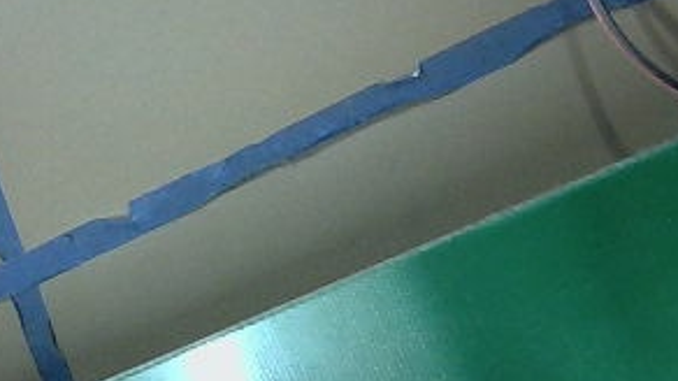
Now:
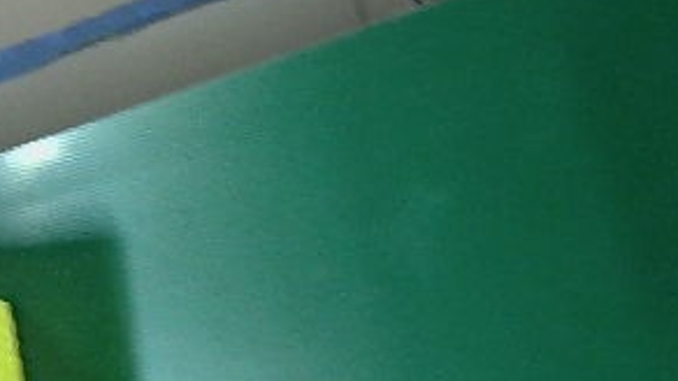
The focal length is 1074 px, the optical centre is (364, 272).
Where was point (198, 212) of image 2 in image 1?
out of view
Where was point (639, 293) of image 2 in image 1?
out of view
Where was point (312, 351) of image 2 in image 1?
out of view
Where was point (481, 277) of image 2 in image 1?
out of view
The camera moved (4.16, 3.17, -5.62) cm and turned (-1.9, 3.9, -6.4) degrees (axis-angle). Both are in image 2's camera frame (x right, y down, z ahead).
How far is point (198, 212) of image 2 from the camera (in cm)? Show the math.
Match in image 1: out of view, so can't triangulate
Estimated depth ≈ 25.1 cm
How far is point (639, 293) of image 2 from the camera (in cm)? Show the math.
Match in image 1: out of view, so can't triangulate
Estimated depth ≈ 22.6 cm
